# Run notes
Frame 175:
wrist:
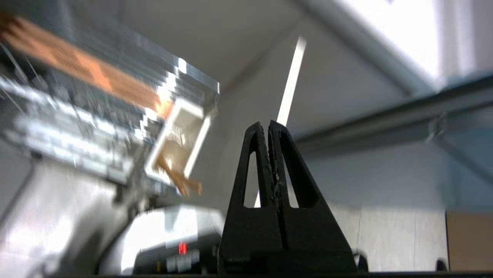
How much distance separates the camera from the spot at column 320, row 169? Depth: 90.6 cm.
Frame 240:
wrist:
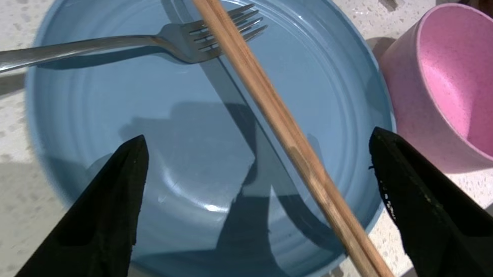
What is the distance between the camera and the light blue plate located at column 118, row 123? Close to 17.2 cm.
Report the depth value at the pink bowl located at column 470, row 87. Somewhere near 26.3 cm.
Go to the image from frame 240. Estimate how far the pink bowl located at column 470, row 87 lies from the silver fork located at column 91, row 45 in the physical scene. Straight line: 27.6 cm.
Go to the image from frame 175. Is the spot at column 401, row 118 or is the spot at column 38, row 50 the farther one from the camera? The spot at column 401, row 118.
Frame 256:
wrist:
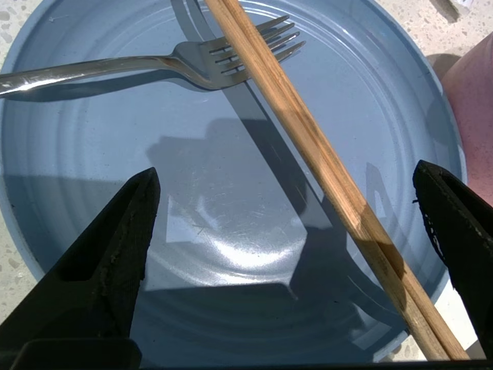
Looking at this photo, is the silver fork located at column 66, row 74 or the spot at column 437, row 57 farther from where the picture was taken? The spot at column 437, row 57 is further away.
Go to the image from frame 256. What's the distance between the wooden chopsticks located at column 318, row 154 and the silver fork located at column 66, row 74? roughly 10.5 cm
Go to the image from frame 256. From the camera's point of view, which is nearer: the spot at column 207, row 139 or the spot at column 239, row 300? The spot at column 239, row 300 is closer.
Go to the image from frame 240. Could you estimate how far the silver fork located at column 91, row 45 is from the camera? About 16.3 cm.
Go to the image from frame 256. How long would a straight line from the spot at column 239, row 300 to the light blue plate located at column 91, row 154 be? roughly 8.8 cm
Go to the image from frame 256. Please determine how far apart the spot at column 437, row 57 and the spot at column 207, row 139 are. 17.6 cm or so.
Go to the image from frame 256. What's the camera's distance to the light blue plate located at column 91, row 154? Roughly 14.3 cm from the viewpoint.
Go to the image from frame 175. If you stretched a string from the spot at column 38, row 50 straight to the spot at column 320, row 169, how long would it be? Roughly 83.6 cm in a straight line.
